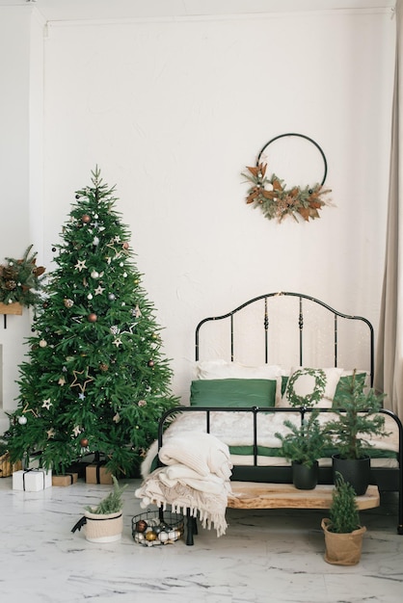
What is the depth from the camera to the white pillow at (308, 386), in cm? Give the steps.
Edges: (278, 403), (344, 371)
Physical size parallel to the image plane ≈ 45.9 cm
Apparent size = sqrt((344 - 278)^2 + (403 - 371)^2) = 73 px
Focal length ≈ 760 px
Distance = focal length * physical size / apparent size = 760 * 45.9 / 73 = 477.9 cm
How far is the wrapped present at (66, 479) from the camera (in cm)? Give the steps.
Edges: (52, 481), (77, 479)
Physical size parallel to the image plane ≈ 16.2 cm
Apparent size = sqrt((77 - 52)^2 + (481 - 479)^2) = 25 px
Distance = focal length * physical size / apparent size = 760 * 16.2 / 25 = 492.5 cm
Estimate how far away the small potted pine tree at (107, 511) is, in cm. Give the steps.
Edges: (126, 486), (87, 540)
Physical size parallel to the image plane ≈ 32.3 cm
Apparent size = sqrt((126 - 87)^2 + (540 - 486)^2) = 67 px
Distance = focal length * physical size / apparent size = 760 * 32.3 / 67 = 366.4 cm
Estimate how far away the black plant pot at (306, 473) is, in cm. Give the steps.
Edges: (301, 462), (301, 490)
Physical size parallel to the image plane ≈ 13.3 cm
Apparent size = 490 - 462 = 28 px
Distance = focal length * physical size / apparent size = 760 * 13.3 / 28 = 361.0 cm
